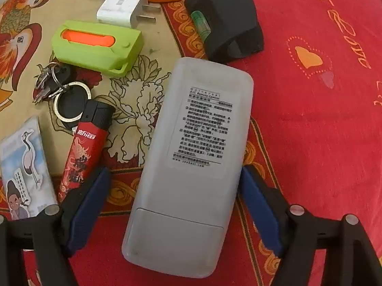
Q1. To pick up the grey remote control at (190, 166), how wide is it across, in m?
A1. approximately 0.050 m

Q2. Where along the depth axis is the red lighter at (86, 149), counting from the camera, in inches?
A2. approximately 4.4 in

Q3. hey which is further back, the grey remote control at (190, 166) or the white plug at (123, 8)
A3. the white plug

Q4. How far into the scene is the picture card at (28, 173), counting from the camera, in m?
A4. approximately 0.110 m

